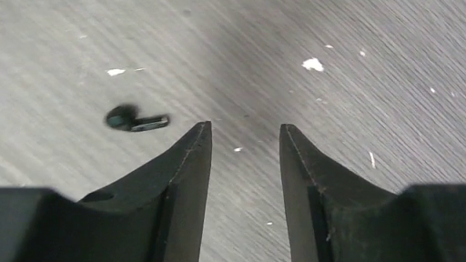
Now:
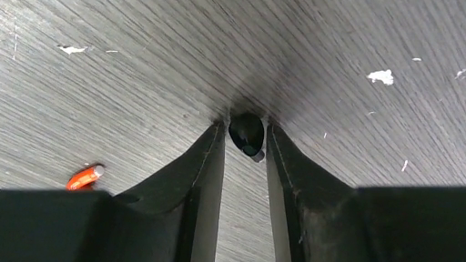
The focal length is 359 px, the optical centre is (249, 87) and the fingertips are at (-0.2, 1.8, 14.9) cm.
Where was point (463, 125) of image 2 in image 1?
[394, 103]
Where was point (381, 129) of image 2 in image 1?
[334, 117]
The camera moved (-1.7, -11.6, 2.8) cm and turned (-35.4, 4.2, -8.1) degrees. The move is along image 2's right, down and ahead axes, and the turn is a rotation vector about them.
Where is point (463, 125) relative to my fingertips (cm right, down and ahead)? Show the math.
Match in image 1: (394, 103)
Lens distortion: small
Without the rotation = (394, 103) rotated by (35.4, -4.2, 8.1) degrees = (398, -117)
Disparity in y = -117 − 125 = -242 px
Pixels from centre = -117 − 87 = -204 px
Depth = (focal length × move down − pixels from centre × move ahead) ÷ disparity = (359 × (-11.6) − (-204) × 2.8) ÷ (-242) = (-4164.4 − (-571.2)) ÷ (-242) = -3593.2 ÷ (-242) = 14.8 cm
Right of the camera = (x − centre x) × depth ÷ focal length = (463 − 249) × 14.8 ÷ 359 = 8.8 cm
Down from the camera = (y − centre y) × depth ÷ focal length = (125 − 87) × 14.8 ÷ 359 = 1.6 cm
From the fingertips = (right, down, depth) − fingertips = (8.8, 1.6, 14.8) − (-0.2, 1.8, 14.9) = (9.0, -0.2, -0.1) cm
Between the fingers? no
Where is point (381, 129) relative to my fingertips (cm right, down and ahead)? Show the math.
Match in image 1: (334, 117)
Lens distortion: small
Without the rotation = (334, 117) rotated by (35.4, -4.2, 8.1) degrees = (328, -111)
Disparity in y = -111 − 129 = -240 px
Pixels from centre = -111 − 87 = -198 px
Depth = (focal length × move down − pixels from centre × move ahead) ÷ disparity = (359 × (-11.6) − (-198) × 2.8) ÷ (-240) = (-4164.4 − (-554.4)) ÷ (-240) = -3610 ÷ (-240) = 15.0 cm
Right of the camera = (x − centre x) × depth ÷ focal length = (381 − 249) × 15.0 ÷ 359 = 5.5 cm
Down from the camera = (y − centre y) × depth ÷ focal length = (129 − 87) × 15.0 ÷ 359 = 1.8 cm
From the fingertips = (right, down, depth) − fingertips = (5.5, 1.8, 15.0) − (-0.2, 1.8, 14.9) = (5.7, 0.0, 0.1) cm
Between the fingers? no
